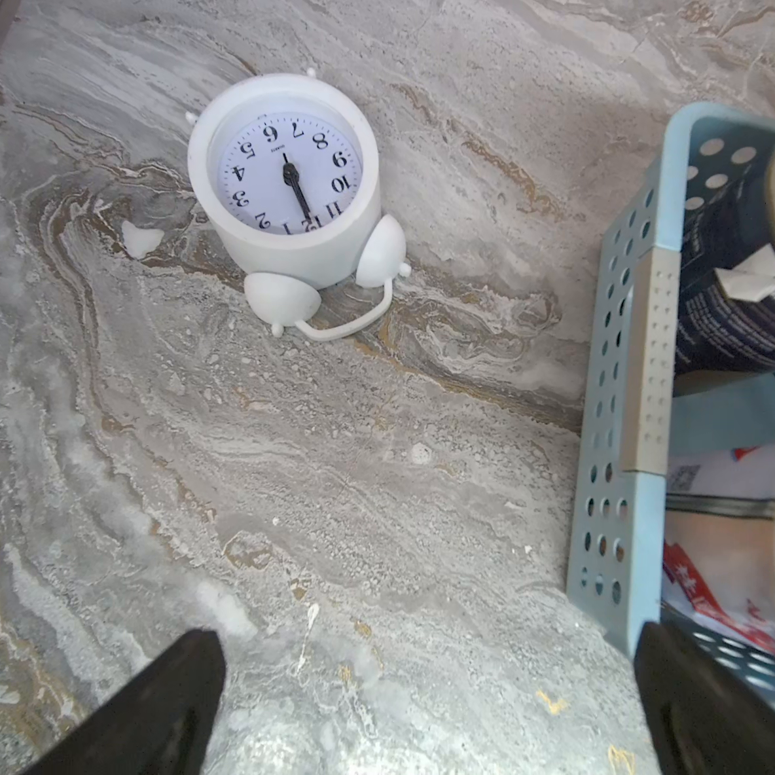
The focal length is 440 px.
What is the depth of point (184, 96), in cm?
24.6
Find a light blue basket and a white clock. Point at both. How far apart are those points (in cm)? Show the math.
Light blue basket: pixel (752, 413), depth ≈ 24.2 cm
White clock: pixel (281, 146), depth ≈ 21.6 cm
Offset in the image plane ≈ 28.0 cm
Depth offset = 24.2 − 21.6 = 2.6 cm
Distance = √(offset in the image plane² + depth offset²) = √(28.0² + 2.6²) = 28.1 cm
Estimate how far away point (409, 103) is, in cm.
25.9
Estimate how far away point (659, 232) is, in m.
0.164
